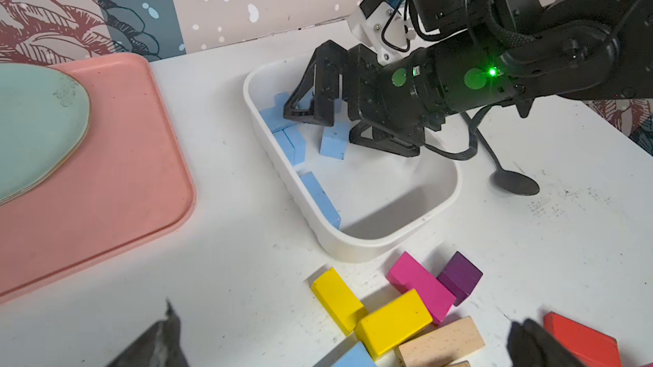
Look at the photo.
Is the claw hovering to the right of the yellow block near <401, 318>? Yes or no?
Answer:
no
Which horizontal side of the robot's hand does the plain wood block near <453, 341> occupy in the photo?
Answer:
right
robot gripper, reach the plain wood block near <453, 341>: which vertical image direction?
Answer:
down
